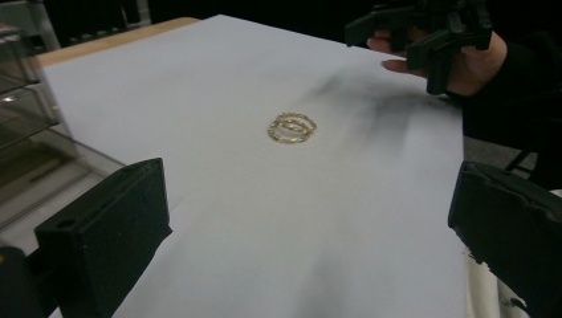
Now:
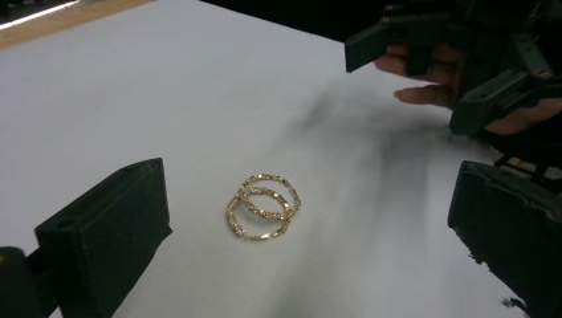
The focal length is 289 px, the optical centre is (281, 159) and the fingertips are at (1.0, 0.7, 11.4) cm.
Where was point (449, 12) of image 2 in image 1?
[414, 5]
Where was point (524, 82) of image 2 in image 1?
[449, 37]
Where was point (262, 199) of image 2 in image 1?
[291, 124]
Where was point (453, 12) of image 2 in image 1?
[416, 5]
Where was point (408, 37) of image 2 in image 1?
[389, 24]
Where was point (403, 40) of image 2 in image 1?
[386, 26]
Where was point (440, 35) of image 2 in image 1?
[409, 20]
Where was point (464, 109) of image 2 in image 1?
[411, 48]
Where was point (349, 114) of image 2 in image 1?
[353, 87]
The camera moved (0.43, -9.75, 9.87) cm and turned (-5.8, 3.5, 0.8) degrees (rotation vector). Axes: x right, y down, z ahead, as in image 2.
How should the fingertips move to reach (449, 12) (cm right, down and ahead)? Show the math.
Match in image 1: (414, 5)
Lens distortion: small
With the camera's turn undone = (414, 5) rotated by (5.8, -3.5, -0.8) degrees = (398, -32)
Disparity in x = 398 - 449 = -51 px
Pixels from centre = 398 - 281 = 117 px
Depth = (focal length * move right - pixels from centre * move ahead) / disparity = (289 * 0.43 - 117 * 9.87) / (-51) = (124.27 - 1154.79) / (-51) = -1030.52 / (-51) = 20.2 cm
Right of the camera ~ 12.0 cm
Down from the camera ~ -10.4 cm
Offset = (right, down, depth) - fingertips = (12.0, -10.4, 20.2) - (1.0, 0.7, 11.4) = (11.0, -11.1, 8.8) cm
If I closed now, would that point be between the fingertips? no
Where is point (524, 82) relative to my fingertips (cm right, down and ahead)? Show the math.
Match in image 1: (449, 37)
Lens distortion: small
With the camera's turn undone = (449, 37) rotated by (5.8, -3.5, -0.8) degrees = (432, 3)
Disparity in x = 432 - 524 = -92 px
Pixels from centre = 432 - 281 = 151 px
Depth = (focal length * move right - pixels from centre * move ahead) / disparity = (289 * 0.43 - 151 * 9.87) / (-92) = (124.27 - 1490.37) / (-92) = -1366.1 / (-92) = 14.8 cm
Right of the camera ~ 12.6 cm
Down from the camera ~ -4.0 cm
Offset = (right, down, depth) - fingertips = (12.6, -4.0, 14.8) - (1.0, 0.7, 11.4) = (11.6, -4.7, 3.4) cm
If I closed now, would that point be between the fingertips? no
